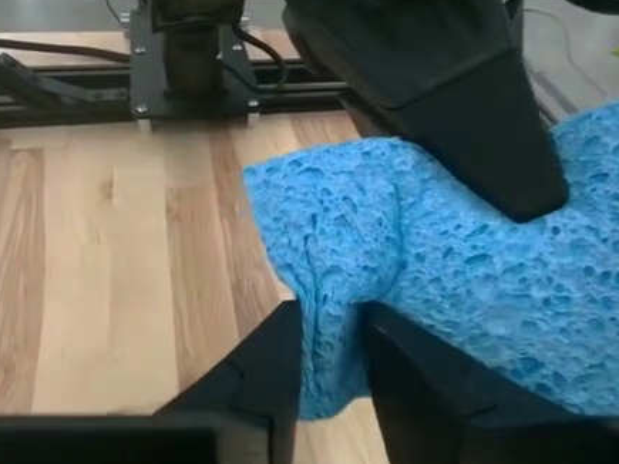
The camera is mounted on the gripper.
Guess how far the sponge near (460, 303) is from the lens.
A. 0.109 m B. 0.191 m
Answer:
A
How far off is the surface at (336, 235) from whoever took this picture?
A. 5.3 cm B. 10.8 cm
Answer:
B
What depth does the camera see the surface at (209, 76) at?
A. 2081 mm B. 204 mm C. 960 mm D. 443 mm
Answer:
D
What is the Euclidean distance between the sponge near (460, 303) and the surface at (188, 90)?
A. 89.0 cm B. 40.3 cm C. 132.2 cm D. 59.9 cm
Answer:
B
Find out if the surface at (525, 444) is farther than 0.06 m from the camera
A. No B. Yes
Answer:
A
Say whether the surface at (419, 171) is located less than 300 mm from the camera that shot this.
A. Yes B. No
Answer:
A
